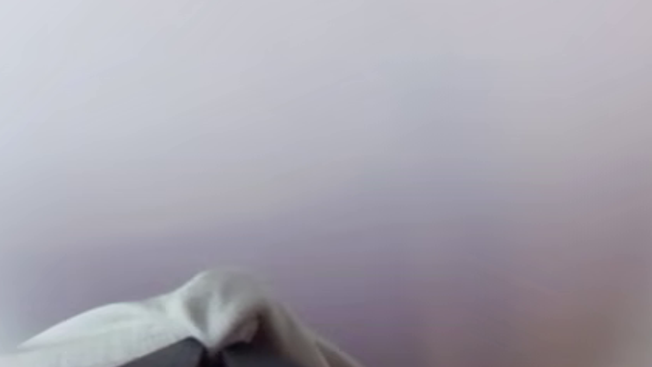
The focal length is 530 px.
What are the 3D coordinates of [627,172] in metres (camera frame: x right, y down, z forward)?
(0.254, -0.012, 0.392)

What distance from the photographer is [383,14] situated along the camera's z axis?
1.122ft

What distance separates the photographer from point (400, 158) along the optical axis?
401 mm

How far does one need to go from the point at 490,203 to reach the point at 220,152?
21.9 centimetres

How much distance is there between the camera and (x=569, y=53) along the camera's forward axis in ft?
1.133

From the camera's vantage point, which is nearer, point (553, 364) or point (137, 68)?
point (137, 68)

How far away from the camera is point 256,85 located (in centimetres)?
37.5

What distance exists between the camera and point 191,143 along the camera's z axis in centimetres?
40.3

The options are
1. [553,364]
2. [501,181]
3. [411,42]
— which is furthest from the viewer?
[553,364]

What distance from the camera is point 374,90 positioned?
1.221ft

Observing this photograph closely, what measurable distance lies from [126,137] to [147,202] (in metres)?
0.064

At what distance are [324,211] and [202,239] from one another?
11.3cm

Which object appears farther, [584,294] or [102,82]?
[584,294]

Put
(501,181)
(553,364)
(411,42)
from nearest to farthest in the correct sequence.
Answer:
(411,42) < (501,181) < (553,364)

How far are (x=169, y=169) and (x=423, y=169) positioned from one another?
0.201 metres

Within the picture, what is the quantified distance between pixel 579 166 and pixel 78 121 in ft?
1.326

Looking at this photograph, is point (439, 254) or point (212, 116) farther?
point (439, 254)

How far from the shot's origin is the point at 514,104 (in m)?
0.371

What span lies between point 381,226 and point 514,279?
139mm

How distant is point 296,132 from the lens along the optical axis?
394mm

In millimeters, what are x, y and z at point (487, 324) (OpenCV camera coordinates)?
(161, 133, 491)

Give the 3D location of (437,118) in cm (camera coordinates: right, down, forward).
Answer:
(8.2, -4.7, 38.1)

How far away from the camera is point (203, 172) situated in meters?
0.417
